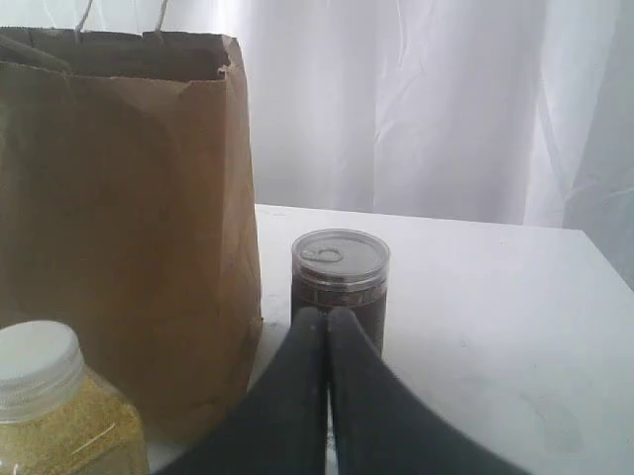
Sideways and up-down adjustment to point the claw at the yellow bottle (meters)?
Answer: left 0.104, down 0.064
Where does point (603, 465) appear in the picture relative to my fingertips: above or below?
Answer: below
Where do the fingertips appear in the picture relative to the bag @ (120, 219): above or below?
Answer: below
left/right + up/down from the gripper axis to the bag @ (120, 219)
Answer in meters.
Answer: left 0.105, down 0.020
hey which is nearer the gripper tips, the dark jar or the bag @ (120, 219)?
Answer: bag
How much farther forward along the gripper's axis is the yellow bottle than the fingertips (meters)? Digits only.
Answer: 0.056
